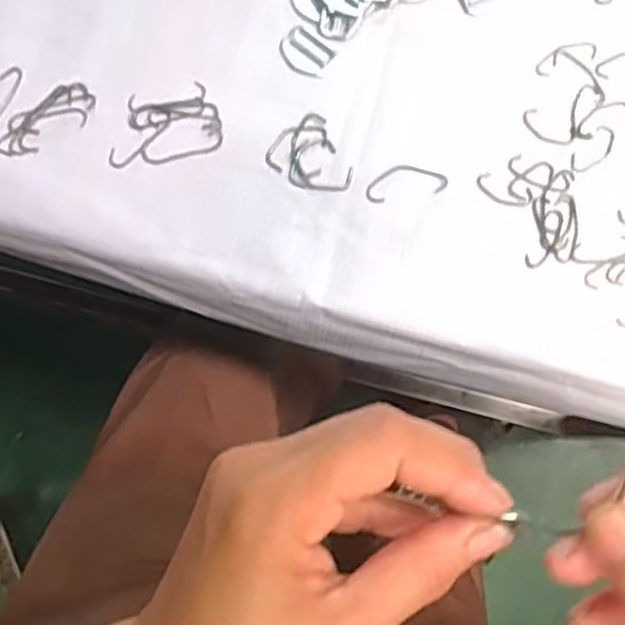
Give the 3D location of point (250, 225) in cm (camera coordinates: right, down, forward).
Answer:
(-3.4, -4.9, 41.8)

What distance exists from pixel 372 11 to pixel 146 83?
13.8 cm

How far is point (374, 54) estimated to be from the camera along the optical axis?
0.432 m

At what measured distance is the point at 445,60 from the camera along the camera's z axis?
43.0 cm

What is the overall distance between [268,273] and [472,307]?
11.4cm

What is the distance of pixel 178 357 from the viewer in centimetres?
57.0

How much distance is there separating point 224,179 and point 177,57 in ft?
0.257

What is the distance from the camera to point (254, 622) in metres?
0.200

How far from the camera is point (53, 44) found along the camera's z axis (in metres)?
0.439

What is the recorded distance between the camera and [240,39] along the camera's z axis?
17.08 inches

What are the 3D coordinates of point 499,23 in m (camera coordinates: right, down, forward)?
(0.110, -0.170, 0.434)

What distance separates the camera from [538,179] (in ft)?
1.372

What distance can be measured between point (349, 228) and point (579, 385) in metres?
0.153

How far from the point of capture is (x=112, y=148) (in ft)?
1.400

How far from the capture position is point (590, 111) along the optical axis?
423 millimetres

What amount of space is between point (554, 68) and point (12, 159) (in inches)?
12.35

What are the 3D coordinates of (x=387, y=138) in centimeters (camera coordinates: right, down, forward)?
(4.3, -9.9, 42.4)

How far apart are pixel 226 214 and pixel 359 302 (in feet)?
0.292
